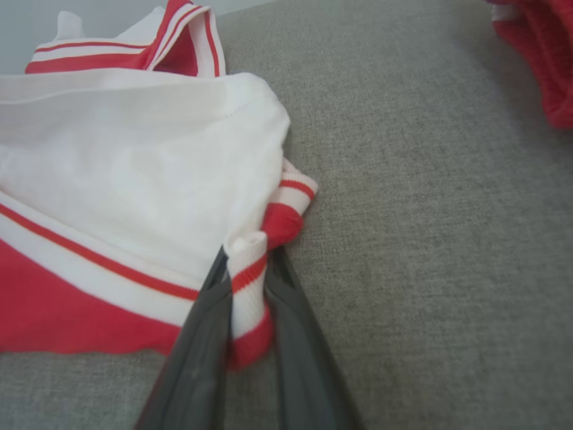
Where along the depth axis is point (501, 313), counting from the camera?
Options: 8.3 cm | 4.6 cm
Answer: 8.3 cm
From where this photo was taken, how far away is point (163, 51)?
Options: 31.3 cm | 18.9 cm
Answer: 18.9 cm
Report the depth value at point (268, 203).
Options: 6.7 cm | 10.8 cm
Answer: 10.8 cm
How much distance separates the camera from point (394, 352)?
Options: 8.0 cm | 16.2 cm | 2.0 cm | 4.0 cm
Answer: 8.0 cm
From the camera's point of view, is point (12, 303) or point (267, 404) farther away?
Options: point (267, 404) | point (12, 303)
Answer: point (12, 303)
Compute the depth of point (179, 141) in camera coordinates.
Options: 30.8 cm | 14.6 cm
Answer: 14.6 cm
